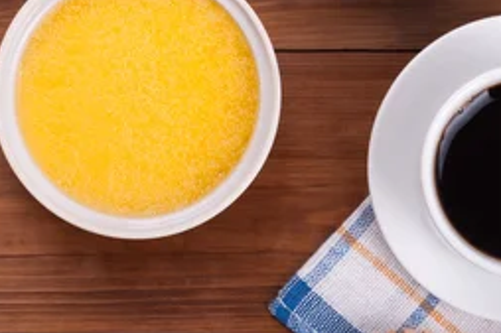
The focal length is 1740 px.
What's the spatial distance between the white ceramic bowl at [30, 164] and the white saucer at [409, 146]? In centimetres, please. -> 15.5
